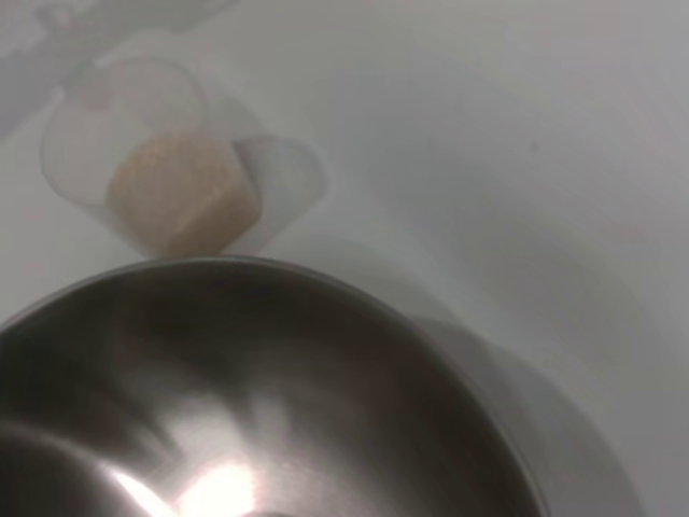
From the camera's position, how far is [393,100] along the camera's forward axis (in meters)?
0.326

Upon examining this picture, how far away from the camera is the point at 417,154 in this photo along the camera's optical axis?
312mm

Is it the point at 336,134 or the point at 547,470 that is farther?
the point at 336,134

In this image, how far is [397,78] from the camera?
33.2 cm

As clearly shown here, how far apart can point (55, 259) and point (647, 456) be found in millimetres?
274

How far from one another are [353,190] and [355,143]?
2.6 centimetres

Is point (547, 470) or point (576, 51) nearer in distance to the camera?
point (547, 470)

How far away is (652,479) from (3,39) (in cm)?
40.9

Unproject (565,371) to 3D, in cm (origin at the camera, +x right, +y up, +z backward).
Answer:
(8.4, -4.4, -25.8)

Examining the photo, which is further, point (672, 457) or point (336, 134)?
point (336, 134)

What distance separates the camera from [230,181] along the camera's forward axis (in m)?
0.276

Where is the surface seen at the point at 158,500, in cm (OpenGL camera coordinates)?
(-7.5, -9.4, -25.7)

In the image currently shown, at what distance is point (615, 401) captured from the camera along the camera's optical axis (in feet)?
0.821

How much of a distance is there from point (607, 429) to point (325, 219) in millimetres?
148

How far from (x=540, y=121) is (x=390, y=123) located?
0.234 feet

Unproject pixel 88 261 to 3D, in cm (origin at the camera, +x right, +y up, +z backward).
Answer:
(-12.7, -0.1, -31.7)

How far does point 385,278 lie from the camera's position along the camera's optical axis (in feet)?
0.943

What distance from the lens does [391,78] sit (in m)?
0.332

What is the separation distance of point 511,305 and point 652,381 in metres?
0.059

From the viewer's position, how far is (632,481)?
0.239 m

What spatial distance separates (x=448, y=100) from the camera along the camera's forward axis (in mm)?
321
